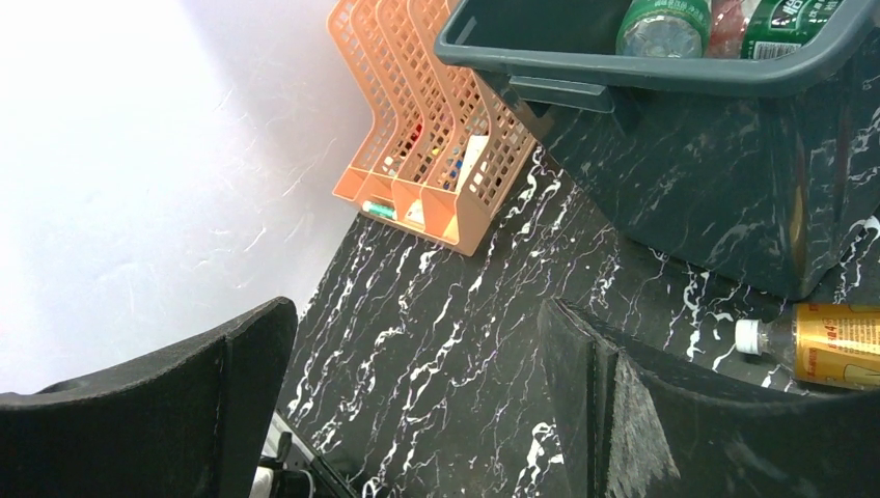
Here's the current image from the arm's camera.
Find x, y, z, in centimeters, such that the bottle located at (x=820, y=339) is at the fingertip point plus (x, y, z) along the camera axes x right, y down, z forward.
(30.6, 5.1, 20.0)

